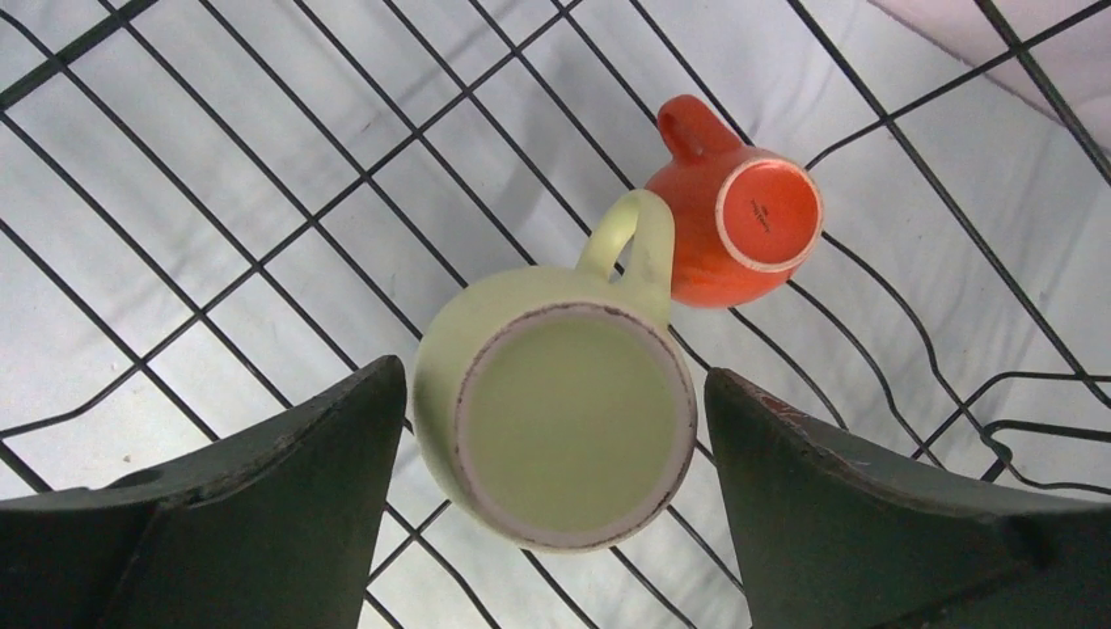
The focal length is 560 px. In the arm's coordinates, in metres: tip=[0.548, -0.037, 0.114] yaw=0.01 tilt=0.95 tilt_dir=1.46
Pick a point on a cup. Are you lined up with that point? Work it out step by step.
Cup: at (557, 412)
Where the gripper would land if lowered vertically: (552, 383)
Gap right in the image ≈ -0.004 m
Gap up in the image ≈ -0.005 m
Image right, in the arm's axes = (cos(yaw), sin(yaw)) = (cos(0.01), sin(0.01)) = (1.000, 0.010)
Image up, in the arm's axes = (-sin(yaw), cos(yaw)) = (-0.010, 1.000)
Move = gap right * image right + gap up * image up = -0.004 * (1.000, 0.010) + (-0.005) * (-0.010, 1.000) = (-0.004, -0.005) m
Target = tip + move = (0.548, -0.037) + (-0.004, -0.005) = (0.544, -0.042) m
Distance to move = sqrt((-0.004)^2 + (-0.005)^2) = 0.006 m
Lined up (within 0.02 m)? 0.006 < 0.02, so yes
